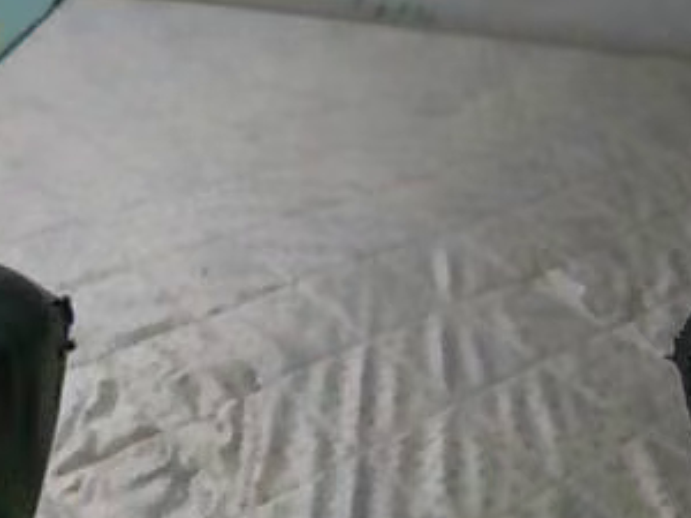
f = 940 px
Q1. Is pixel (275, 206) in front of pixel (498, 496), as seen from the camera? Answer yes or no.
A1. No

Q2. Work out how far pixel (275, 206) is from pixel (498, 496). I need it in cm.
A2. approx 39.1 cm

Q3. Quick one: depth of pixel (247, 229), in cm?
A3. It's roughly 86.5 cm from the lens.

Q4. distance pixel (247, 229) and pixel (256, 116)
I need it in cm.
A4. 25.0 cm or so.

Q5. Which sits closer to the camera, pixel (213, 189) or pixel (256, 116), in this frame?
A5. Pixel (213, 189), I think.

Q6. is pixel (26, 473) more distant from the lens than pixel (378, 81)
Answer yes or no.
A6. No

